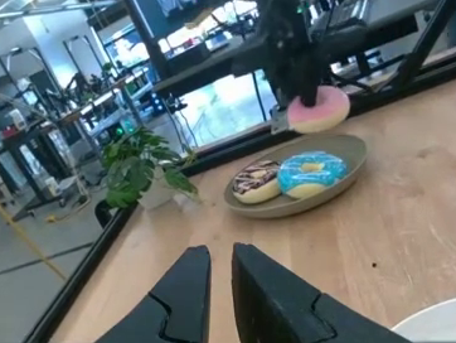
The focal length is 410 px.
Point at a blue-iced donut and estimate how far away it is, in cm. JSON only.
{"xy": [314, 170], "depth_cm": 49.2}
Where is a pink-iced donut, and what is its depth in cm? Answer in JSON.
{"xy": [310, 120], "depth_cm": 52.6}
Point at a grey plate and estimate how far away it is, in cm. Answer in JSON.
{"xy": [344, 146], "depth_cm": 56.5}
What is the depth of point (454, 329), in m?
0.252
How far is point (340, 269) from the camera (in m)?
0.368
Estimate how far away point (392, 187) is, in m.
0.446
